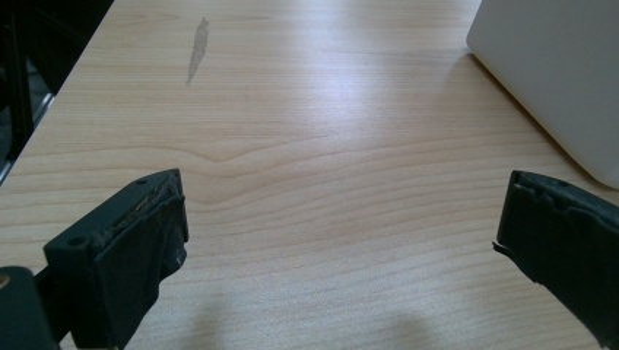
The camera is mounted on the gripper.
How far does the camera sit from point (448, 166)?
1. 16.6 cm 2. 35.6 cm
1
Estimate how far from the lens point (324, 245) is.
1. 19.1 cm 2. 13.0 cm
2
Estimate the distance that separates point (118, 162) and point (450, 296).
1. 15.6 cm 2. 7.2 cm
1
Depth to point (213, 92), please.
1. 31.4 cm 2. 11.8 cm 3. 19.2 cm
3
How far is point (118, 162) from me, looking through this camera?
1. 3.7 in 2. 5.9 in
2
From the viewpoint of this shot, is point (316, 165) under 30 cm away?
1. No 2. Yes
2
